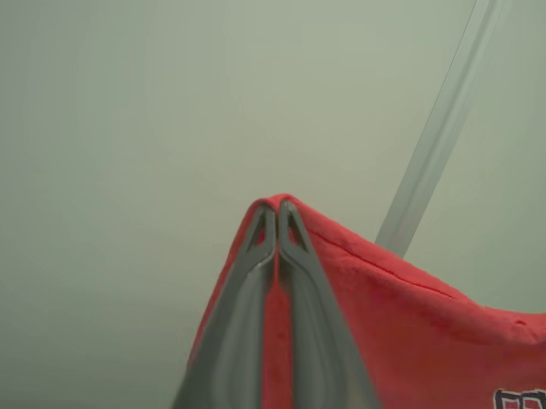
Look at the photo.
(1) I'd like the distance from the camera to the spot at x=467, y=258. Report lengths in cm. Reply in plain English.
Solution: The depth is 59.7 cm.
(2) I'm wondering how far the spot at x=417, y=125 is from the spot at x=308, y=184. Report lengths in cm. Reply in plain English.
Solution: It's about 23.1 cm.
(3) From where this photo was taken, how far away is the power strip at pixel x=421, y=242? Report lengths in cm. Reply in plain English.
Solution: I can't tell, because I don't see any power strip.
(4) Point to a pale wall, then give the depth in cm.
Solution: x=73, y=141, 39.4 cm
